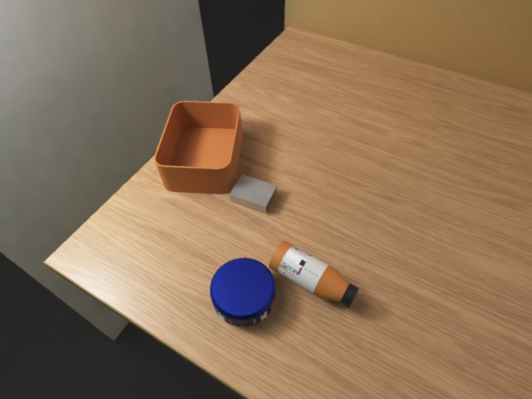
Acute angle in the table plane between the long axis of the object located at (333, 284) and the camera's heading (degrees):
55
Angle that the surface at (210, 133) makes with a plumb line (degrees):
90
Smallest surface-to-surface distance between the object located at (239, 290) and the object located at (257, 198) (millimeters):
95
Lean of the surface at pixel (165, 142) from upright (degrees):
0
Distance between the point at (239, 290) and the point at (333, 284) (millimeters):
119
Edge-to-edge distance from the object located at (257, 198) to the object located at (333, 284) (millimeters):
70
